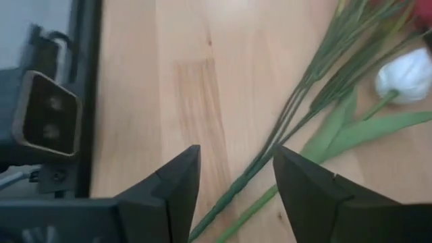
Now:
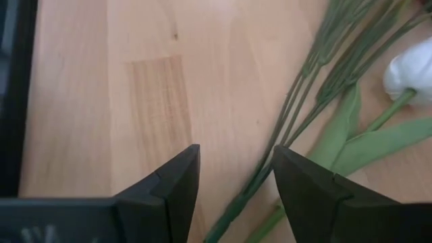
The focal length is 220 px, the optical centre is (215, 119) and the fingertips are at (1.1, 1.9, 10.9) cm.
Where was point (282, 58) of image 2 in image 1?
[293, 63]
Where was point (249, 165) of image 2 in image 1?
[254, 153]
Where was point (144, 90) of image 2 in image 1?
[185, 84]
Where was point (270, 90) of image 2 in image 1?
[283, 88]
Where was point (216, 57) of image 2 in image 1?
[242, 61]
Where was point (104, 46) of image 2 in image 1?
[155, 48]
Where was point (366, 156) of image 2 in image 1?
[356, 139]
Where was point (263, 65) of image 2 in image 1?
[278, 68]
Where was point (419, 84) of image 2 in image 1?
[400, 87]
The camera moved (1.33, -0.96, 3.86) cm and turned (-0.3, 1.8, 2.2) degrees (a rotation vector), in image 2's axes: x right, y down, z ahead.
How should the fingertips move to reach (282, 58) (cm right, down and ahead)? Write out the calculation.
Match in image 1: (293, 63)
Lens distortion: small
With the camera's turn undone = (293, 63) rotated by (0.3, -1.8, -2.2) degrees = (283, 60)
Shift in y = 60 − 58 = 2 px, too small to triangulate
Estimated depth ≈ 14.4 cm
Right of the camera = (x − centre x) × depth ÷ focal length = (282 − 215) × 14.4 ÷ 220 = 4.4 cm
Down from the camera = (y − centre y) × depth ÷ focal length = (58 − 119) × 14.4 ÷ 220 = -4.0 cm
From the fingertips = (right, down, depth) − fingertips = (4.4, -4.0, 14.4) − (1.1, 1.9, 10.9) = (3.3, -5.9, 3.5) cm
Between the fingers? no
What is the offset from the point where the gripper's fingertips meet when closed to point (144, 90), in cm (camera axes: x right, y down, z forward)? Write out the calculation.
Match in image 1: (185, 84)
Lens distortion: small
With the camera's turn undone = (185, 84) rotated by (0.3, -1.8, -2.2) degrees = (177, 84)
Shift in x = 177 − 144 = 33 px
Pixels from centre = 177 − 215 = -38 px
Depth = (focal length × move right − pixels from centre × move ahead) ÷ shift = (220 × 1.33 − (-38) × 3.86) ÷ 33 = (292.6 − (-146.68)) ÷ 33 = 439.28 ÷ 33 = 13.3 cm
Right of the camera = (x − centre x) × depth ÷ focal length = (144 − 215) × 13.3 ÷ 220 = -4.3 cm
Down from the camera = (y − centre y) × depth ÷ focal length = (90 − 119) × 13.3 ÷ 220 = -1.8 cm
From the fingertips = (right, down, depth) − fingertips = (-4.3, -1.8, 13.3) − (1.1, 1.9, 10.9) = (-5.4, -3.7, 2.4) cm
Between the fingers? no
